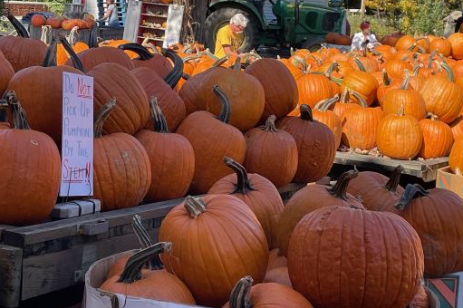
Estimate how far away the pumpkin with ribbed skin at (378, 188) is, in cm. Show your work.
Edge pixels: (347, 188), (403, 188)
Physical size ≈ 24.4 cm
Apparent size = 403 − 347 = 56 px
Focal length ≈ 780 px
Depth = focal length × physical size ÷ apparent size = 780 × 24.4 ÷ 56 = 339.9 cm
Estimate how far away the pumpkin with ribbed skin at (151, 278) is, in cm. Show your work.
Edge pixels: (99, 287), (194, 301)
Physical size ≈ 28.1 cm
Apparent size = √((194 − 99)² + (301 − 287)²) = 96 px
Depth = focal length × physical size ÷ apparent size = 780 × 28.1 ÷ 96 = 228.3 cm
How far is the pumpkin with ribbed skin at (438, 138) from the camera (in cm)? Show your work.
Edge pixels: (431, 113), (431, 159)
Physical size ≈ 36.3 cm
Apparent size = 159 − 113 = 46 px
Depth = focal length × physical size ÷ apparent size = 780 × 36.3 ÷ 46 = 615.5 cm
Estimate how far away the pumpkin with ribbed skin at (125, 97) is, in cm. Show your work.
Edge pixels: (113, 62), (113, 133)
Physical size ≈ 29.9 cm
Apparent size = 133 − 62 = 71 px
Depth = focal length × physical size ÷ apparent size = 780 × 29.9 ÷ 71 = 328.5 cm
